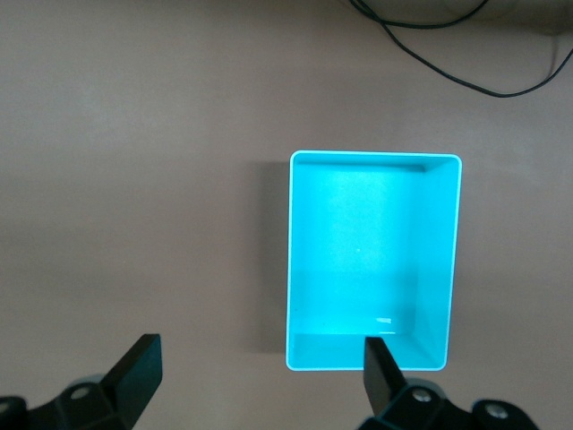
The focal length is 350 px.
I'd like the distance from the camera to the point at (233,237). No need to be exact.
About 59 cm.
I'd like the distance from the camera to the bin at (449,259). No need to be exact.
About 49 cm.
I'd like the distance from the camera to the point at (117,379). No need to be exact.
About 11 cm.
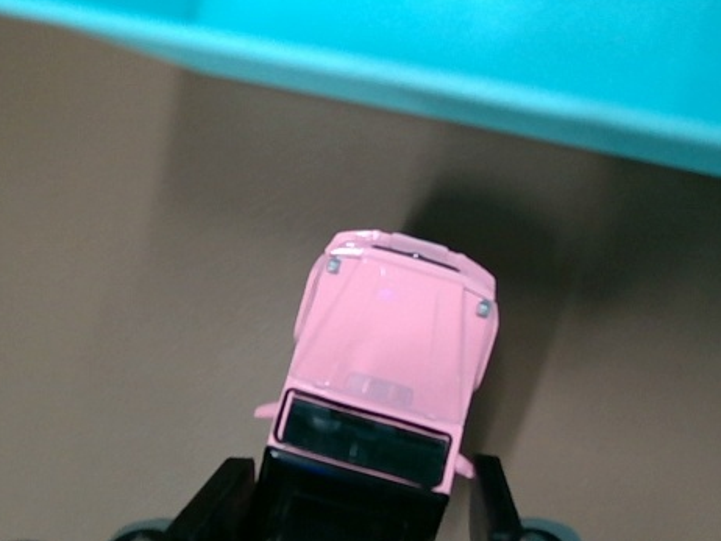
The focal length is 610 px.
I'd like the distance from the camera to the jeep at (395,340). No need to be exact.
About 16 cm.
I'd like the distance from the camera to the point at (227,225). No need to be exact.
About 24 cm.
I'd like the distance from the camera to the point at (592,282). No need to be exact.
About 21 cm.
